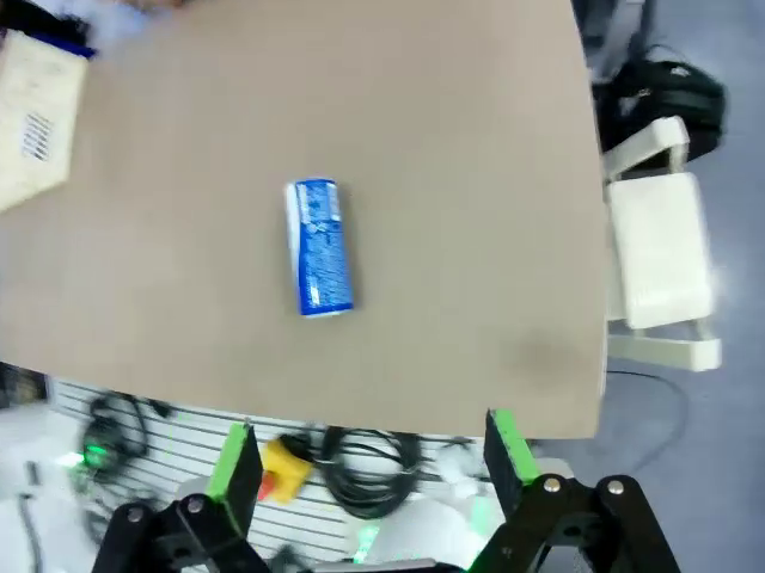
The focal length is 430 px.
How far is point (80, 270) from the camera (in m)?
0.58
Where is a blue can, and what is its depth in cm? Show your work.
Pixel: (314, 220)
Opposite edges: (307, 179), (327, 315)
Size in pixels = sqrt((327 - 307)^2 + (315 - 179)^2) = 137 px
Physical size: about 12.8 cm
Distance = focal length * physical size / size in pixels = 430 * 12.8 / 137 = 40.2 cm
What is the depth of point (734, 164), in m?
0.98
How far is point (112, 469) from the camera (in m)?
0.73
